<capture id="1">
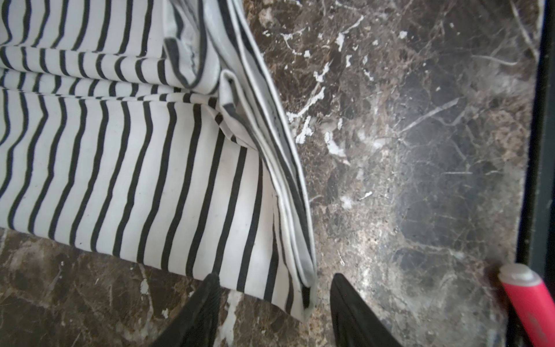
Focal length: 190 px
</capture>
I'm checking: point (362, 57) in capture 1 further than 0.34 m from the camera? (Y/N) N.
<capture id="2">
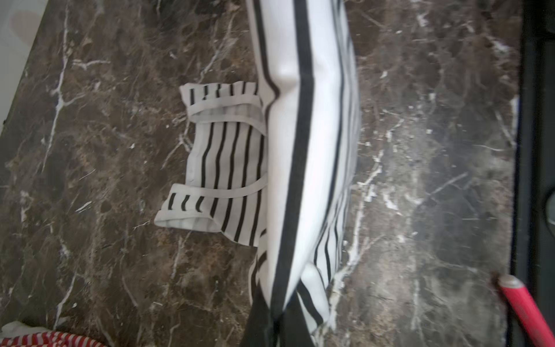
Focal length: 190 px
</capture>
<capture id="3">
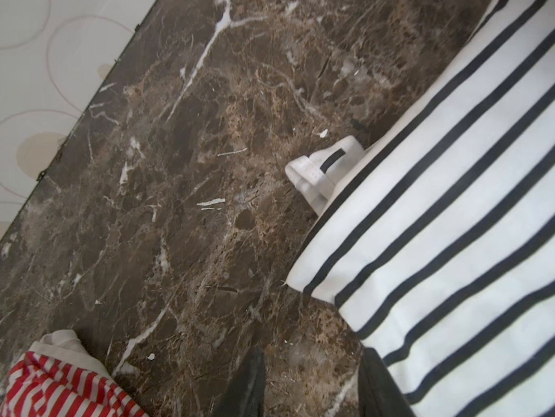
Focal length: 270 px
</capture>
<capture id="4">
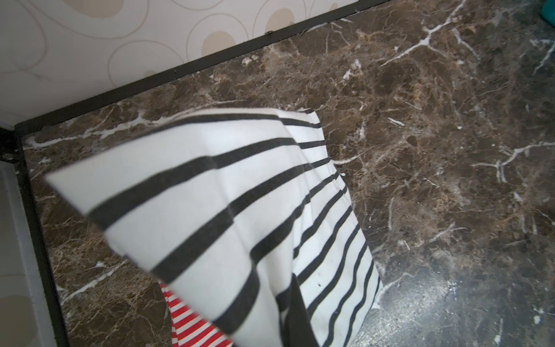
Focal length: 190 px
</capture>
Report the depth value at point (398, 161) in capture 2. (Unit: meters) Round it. 0.23
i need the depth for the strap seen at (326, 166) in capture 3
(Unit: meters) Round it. 0.17
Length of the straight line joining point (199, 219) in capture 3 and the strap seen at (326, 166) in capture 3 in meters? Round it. 0.11
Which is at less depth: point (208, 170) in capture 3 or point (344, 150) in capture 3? point (344, 150) in capture 3
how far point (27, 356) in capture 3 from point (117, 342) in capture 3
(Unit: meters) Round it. 0.05
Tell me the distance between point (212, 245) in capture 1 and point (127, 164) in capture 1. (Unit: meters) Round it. 0.09
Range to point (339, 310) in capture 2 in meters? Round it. 0.21
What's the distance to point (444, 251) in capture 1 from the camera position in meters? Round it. 0.12
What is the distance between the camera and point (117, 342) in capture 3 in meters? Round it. 0.24
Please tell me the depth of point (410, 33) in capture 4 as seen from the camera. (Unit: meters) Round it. 0.34
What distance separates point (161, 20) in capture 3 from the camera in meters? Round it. 0.30
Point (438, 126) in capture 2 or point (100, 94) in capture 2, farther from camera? point (100, 94) in capture 2
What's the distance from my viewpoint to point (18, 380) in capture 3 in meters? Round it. 0.21
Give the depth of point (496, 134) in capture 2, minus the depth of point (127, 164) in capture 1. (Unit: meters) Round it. 0.07
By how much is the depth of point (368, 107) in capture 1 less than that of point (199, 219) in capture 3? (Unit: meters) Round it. 0.09
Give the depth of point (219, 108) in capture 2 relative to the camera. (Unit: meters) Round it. 0.26
